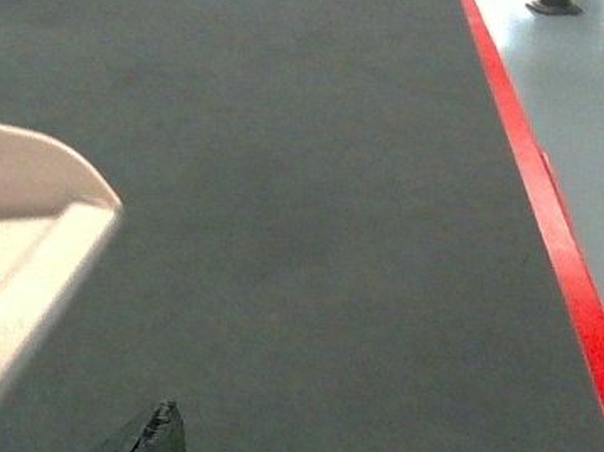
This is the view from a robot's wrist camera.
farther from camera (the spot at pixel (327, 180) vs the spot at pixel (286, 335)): The spot at pixel (327, 180).
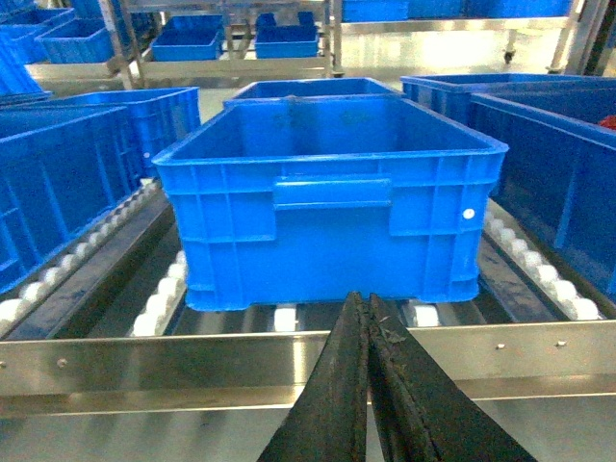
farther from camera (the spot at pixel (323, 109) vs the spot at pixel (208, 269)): The spot at pixel (323, 109).
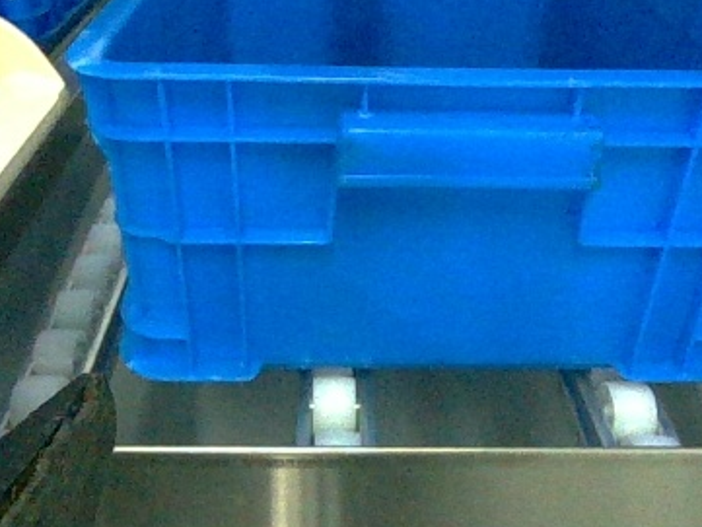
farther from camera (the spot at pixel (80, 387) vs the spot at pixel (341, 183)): The spot at pixel (341, 183).
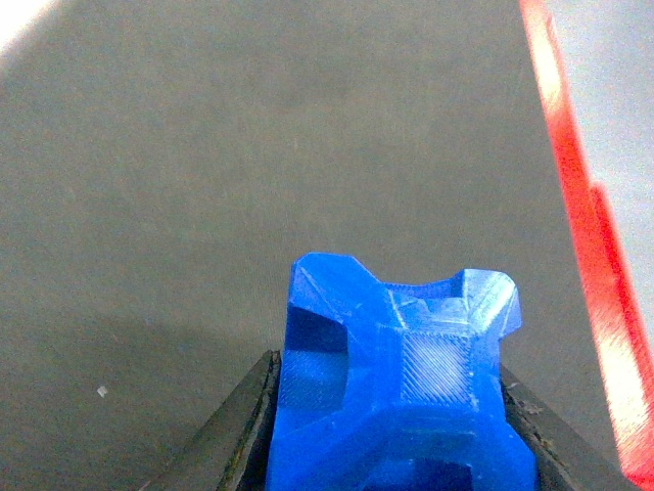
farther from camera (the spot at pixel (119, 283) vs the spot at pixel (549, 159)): The spot at pixel (549, 159).
